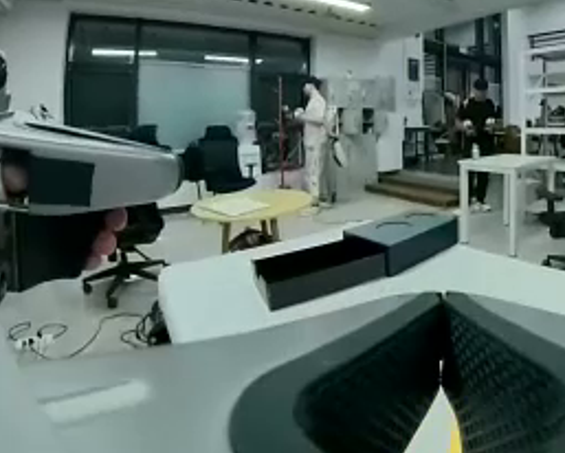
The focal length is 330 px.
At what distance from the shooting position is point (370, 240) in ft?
2.240

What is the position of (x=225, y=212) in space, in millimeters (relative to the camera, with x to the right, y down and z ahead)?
(-258, -61, 1637)

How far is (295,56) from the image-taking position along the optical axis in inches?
208.36

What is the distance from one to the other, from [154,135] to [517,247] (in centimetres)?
304.5

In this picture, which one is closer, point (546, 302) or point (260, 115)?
point (546, 302)

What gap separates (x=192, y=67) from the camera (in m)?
4.917

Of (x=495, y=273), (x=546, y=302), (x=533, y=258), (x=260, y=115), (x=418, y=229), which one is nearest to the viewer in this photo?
(x=546, y=302)

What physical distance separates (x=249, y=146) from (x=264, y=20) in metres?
1.910

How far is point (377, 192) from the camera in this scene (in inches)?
202.47

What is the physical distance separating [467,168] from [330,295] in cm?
232.9

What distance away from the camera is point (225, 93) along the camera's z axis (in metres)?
5.160

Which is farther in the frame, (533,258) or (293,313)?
(533,258)

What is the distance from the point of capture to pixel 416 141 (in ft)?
17.592

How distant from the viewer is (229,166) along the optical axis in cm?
458.3

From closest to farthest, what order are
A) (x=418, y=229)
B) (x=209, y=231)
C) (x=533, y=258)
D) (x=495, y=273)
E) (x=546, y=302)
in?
1. (x=546, y=302)
2. (x=495, y=273)
3. (x=418, y=229)
4. (x=533, y=258)
5. (x=209, y=231)

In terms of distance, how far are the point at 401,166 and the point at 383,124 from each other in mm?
808

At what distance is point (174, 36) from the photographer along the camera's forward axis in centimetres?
471.3

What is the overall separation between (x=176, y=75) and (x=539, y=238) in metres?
5.118

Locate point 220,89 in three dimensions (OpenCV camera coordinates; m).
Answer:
(-1.036, -1.998, 5.120)

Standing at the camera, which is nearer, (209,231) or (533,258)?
(533,258)

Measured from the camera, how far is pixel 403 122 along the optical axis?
5.260m

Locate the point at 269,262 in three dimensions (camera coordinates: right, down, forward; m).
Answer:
(-0.027, 0.072, 0.726)

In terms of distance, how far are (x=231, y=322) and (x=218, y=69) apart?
5.161 m
